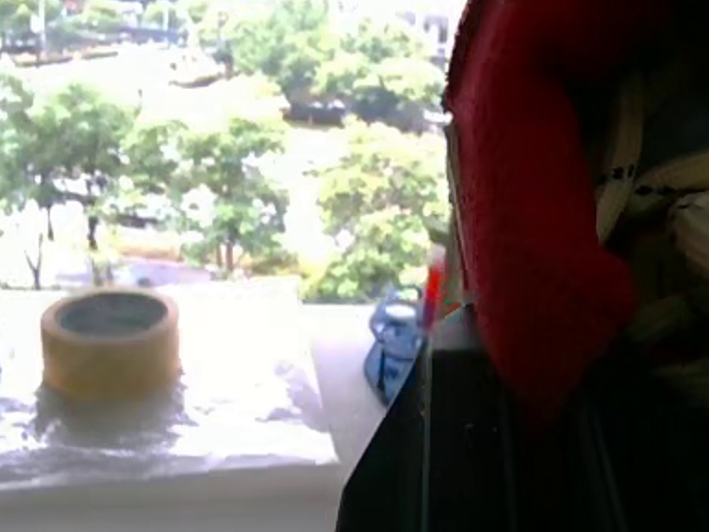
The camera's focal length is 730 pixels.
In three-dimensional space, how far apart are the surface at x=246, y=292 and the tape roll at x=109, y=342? ~20.7 cm
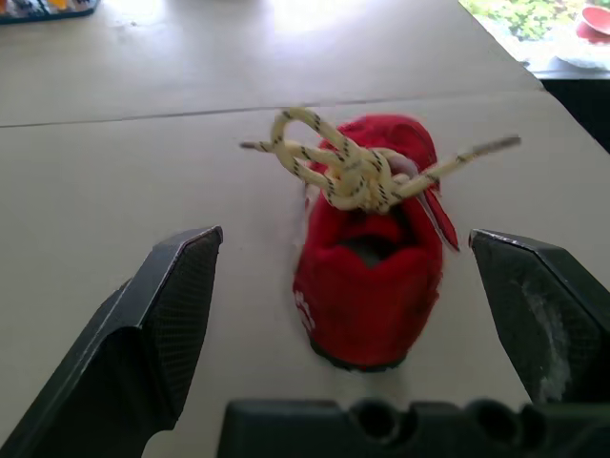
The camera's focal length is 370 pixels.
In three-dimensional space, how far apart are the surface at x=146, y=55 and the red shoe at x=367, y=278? ~37.7 cm
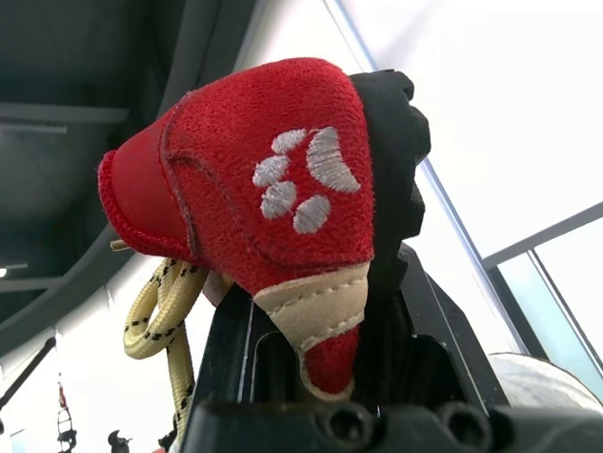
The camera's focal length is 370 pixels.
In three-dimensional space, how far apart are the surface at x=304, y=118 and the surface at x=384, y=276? ~3.1 cm
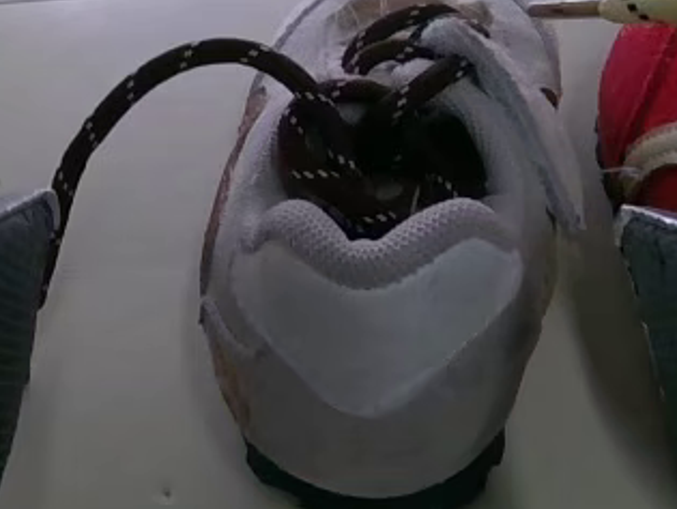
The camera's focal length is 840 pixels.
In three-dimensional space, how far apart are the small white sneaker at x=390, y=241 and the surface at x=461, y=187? ~1.8 cm
